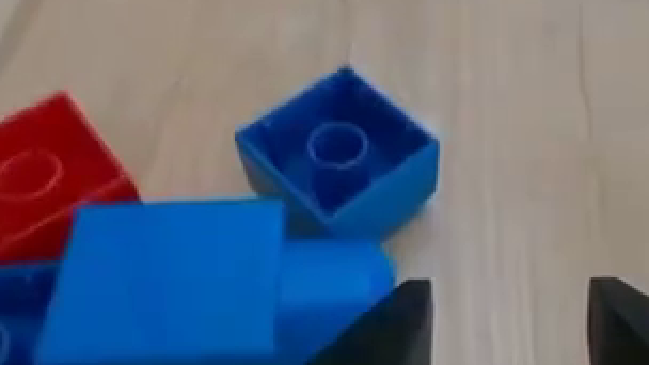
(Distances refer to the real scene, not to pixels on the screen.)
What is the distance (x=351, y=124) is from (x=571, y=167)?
5.8 cm

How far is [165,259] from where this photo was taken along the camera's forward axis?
12.7 cm

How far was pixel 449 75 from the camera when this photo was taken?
0.190 meters

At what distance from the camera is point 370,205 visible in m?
0.145

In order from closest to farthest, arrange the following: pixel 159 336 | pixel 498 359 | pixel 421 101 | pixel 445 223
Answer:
pixel 159 336 < pixel 498 359 < pixel 445 223 < pixel 421 101

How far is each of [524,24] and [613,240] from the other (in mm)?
77

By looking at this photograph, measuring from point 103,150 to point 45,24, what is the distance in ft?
0.262

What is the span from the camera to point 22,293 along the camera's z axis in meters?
0.137

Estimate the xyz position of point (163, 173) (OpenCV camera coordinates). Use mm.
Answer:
(-38, -2, 179)

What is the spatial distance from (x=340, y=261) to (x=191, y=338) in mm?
28

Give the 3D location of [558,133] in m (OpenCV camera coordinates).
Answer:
(0.061, -0.013, 0.175)

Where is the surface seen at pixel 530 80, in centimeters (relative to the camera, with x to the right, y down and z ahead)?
(5.8, -2.9, 18.7)

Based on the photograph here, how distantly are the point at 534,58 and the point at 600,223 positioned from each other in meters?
0.057

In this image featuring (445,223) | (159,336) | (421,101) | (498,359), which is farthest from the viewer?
(421,101)

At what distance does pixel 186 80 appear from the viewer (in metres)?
0.198

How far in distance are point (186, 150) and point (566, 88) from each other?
0.102 meters

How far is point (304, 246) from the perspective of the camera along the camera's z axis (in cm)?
13.0

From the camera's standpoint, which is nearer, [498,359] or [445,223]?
[498,359]

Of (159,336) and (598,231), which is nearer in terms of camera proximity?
(159,336)

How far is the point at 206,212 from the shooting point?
0.434 feet

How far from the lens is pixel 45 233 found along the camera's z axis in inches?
5.74

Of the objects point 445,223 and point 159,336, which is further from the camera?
point 445,223

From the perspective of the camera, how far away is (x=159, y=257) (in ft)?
0.419
